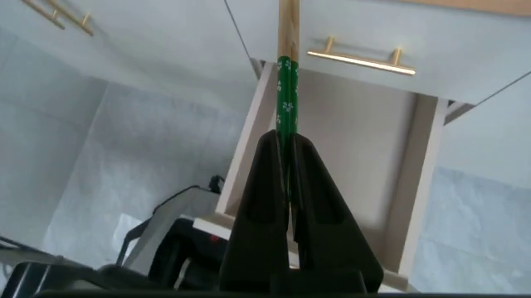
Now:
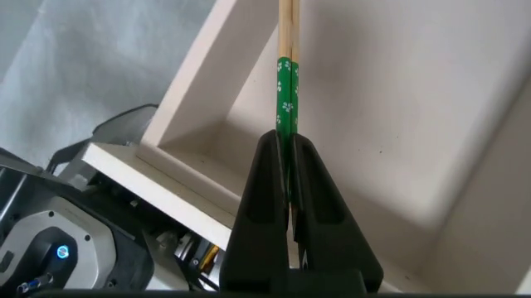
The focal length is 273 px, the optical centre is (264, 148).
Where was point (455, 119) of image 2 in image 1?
[382, 163]
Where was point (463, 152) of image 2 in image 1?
[391, 181]
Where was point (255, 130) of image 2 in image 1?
hidden
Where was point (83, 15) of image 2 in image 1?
[122, 127]
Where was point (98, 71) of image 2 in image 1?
[139, 166]
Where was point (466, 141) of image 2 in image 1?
[391, 175]
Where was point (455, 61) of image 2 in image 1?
[373, 131]
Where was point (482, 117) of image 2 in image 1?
[396, 160]
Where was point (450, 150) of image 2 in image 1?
[384, 181]
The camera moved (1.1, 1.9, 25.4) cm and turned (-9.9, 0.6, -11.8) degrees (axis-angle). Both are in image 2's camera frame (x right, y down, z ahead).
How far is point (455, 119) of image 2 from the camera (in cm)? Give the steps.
Same point in image 1: (382, 163)
Lens distortion: small
Without the rotation = (382, 163) rotated by (9.9, -0.6, 11.8) degrees = (378, 140)
Parallax in x = 378 - 455 = -77 px
Pixels from centre = 378 - 264 = 114 px
Depth = (focal length × move right - pixels from centre × move ahead) / parallax = (273 × 1.1 - 114 × 25.4) / (-77) = (300.3 - 2895.6) / (-77) = -2595.3 / (-77) = 33.7 cm
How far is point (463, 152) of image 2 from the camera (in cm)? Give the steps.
Same point in image 1: (391, 181)
Lens distortion: small
Without the rotation = (391, 181) rotated by (9.9, -0.6, 11.8) degrees = (381, 158)
Parallax in x = 381 - 463 = -82 px
Pixels from centre = 381 - 264 = 117 px
Depth = (focal length × move right - pixels from centre × move ahead) / parallax = (273 × 1.1 - 117 × 25.4) / (-82) = (300.3 - 2971.8) / (-82) = -2671.5 / (-82) = 32.6 cm
